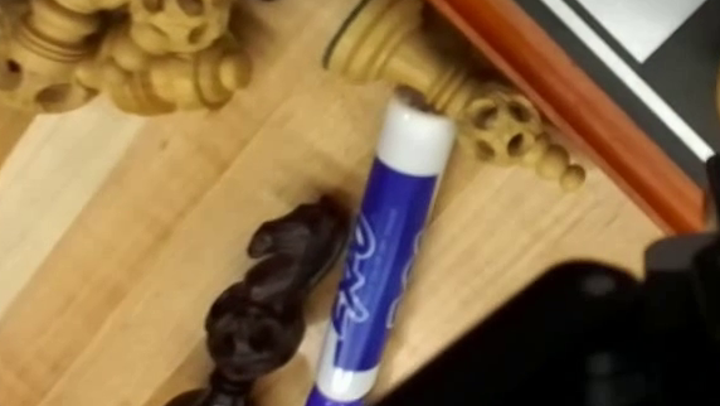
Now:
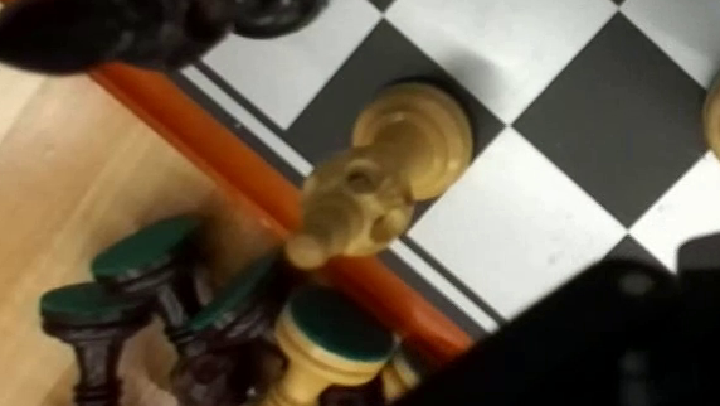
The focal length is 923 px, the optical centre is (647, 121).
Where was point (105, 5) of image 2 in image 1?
out of view
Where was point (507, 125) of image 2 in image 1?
out of view
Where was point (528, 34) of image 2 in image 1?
out of view
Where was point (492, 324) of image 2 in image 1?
out of view
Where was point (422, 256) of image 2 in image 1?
out of view
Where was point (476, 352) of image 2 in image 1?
on the gripper
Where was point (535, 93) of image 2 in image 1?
out of view
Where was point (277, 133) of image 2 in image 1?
out of view
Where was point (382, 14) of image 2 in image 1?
out of view
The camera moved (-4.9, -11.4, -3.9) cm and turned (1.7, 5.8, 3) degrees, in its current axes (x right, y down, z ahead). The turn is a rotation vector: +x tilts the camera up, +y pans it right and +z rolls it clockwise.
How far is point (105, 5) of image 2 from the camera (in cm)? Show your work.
Same point in image 1: out of view, so can't triangulate
Estimated depth ≈ 15.1 cm
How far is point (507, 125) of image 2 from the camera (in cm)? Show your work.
Same point in image 1: out of view, so can't triangulate
Estimated depth ≈ 22.4 cm
